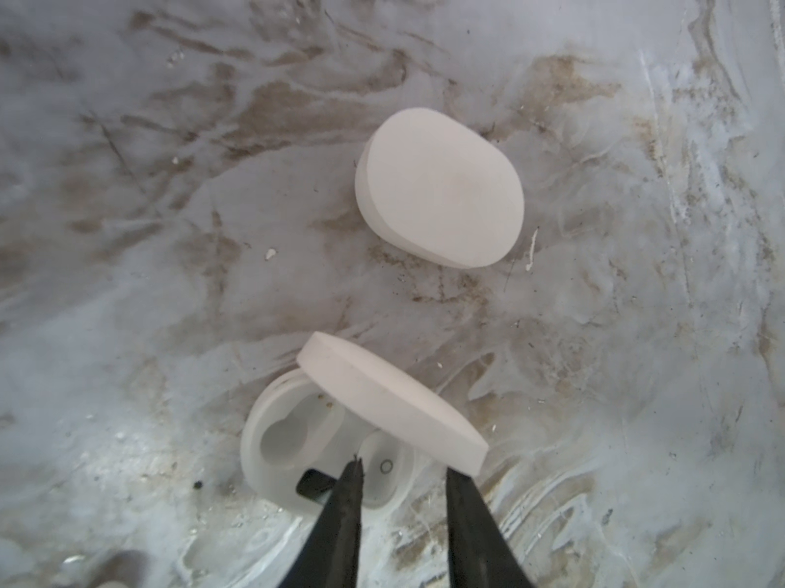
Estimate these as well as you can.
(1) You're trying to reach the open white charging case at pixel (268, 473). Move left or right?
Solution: Left.
